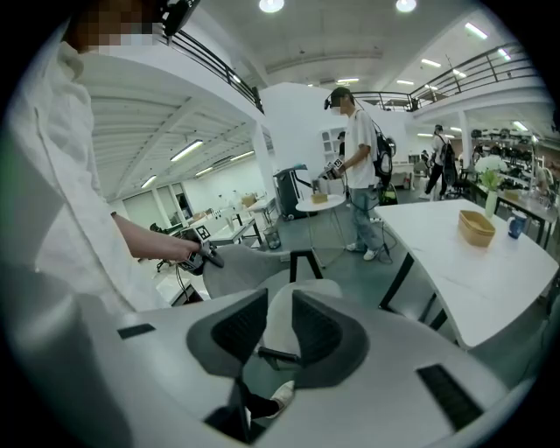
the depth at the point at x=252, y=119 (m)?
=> Approximately 2.488 m.
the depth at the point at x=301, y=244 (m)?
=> Approximately 1.871 m.
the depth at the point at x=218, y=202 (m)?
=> Approximately 5.096 m.
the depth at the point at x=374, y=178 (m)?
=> Approximately 0.945 m.
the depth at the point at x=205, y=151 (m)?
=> Approximately 3.515 m.
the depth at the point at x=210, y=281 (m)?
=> Approximately 0.422 m.
